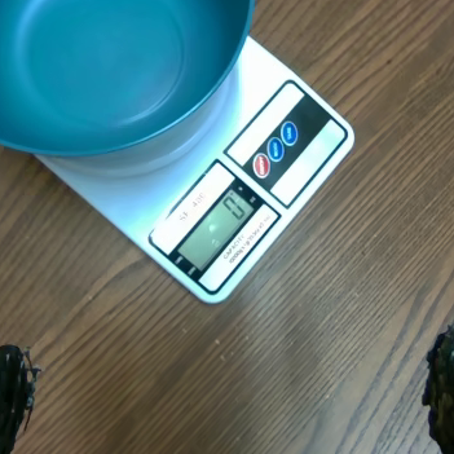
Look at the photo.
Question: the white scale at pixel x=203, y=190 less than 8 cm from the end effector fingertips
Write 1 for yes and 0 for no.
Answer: 0

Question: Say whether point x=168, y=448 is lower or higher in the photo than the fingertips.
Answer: lower

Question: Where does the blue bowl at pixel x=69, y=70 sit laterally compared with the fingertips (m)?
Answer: left: 0.099 m

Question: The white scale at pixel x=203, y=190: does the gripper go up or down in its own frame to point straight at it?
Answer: down

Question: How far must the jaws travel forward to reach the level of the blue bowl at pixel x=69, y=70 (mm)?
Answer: 196 mm

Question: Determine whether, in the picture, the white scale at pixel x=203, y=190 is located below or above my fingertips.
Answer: above

